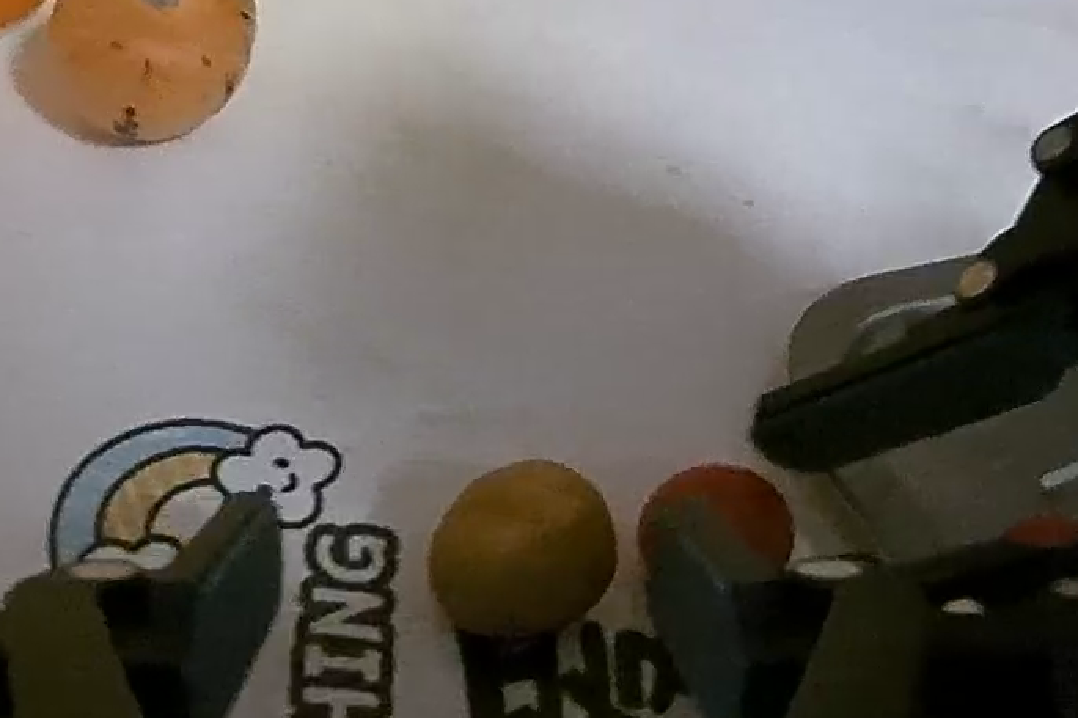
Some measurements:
[request] If a robot that mixes up left and right were told to grab the one on the left in this view, which of the brown-yellow fruit seen at (525, 544) or the larger speckled orange fruit seen at (154, 33) would it grab?
[reply] The brown-yellow fruit
[request] For a narrow frame that holds only half the photo, right or left, which half should go in so the larger speckled orange fruit seen at (154, 33) is included?
[reply] Left
[request] A rope from the camera is just long enough to reach the brown-yellow fruit seen at (525, 544). Would it reach the larger speckled orange fruit seen at (154, 33) too?
[reply] No
[request] Suppose a depth sensor read the brown-yellow fruit seen at (525, 544) as exactly as far away as the larger speckled orange fruit seen at (154, 33), and the reading for the larger speckled orange fruit seen at (154, 33) was accurate. Was the reading for the brown-yellow fruit seen at (525, 544) too low or too high?
[reply] Too high
